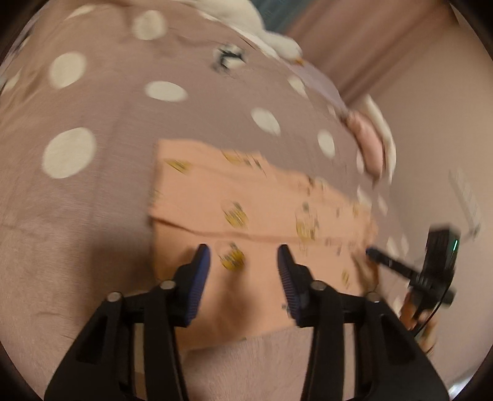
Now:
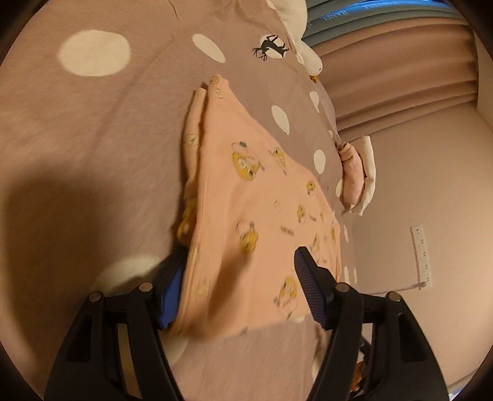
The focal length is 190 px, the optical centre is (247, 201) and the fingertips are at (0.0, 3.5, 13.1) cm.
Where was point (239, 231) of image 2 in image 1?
[220, 254]
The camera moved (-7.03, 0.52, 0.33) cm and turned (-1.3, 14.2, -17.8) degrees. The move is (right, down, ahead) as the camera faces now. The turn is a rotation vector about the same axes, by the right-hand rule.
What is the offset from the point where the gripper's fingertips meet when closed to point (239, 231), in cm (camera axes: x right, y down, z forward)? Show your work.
Match in image 1: (220, 254)
Lens distortion: small
Corrected for the turn = (220, 254) rotated by (1.3, -14.2, 17.8) degrees = (154, 234)
Disparity in x = 154 - 239 = -85 px
Pixels from centre = 154 - 247 = -93 px
Depth = (focal length * move right - pixels from centre * move ahead) / disparity = (190 * (-7.03) - (-93) * 0.33) / (-85) = (-1335.7 - (-30.69)) / (-85) = -1305.01 / (-85) = 15.4 cm
Right of the camera = (x - centre x) * depth / focal length = (239 - 247) * 15.4 / 190 = -0.6 cm
Down from the camera = (y - centre y) * depth / focal length = (231 - 201) * 15.4 / 190 = 2.4 cm
Offset = (right, down, depth) - fingertips = (-0.6, 2.4, 15.4) - (0.0, 3.5, 13.1) = (-0.6, -1.1, 2.3) cm
If I closed now, would that point be between the fingertips? no
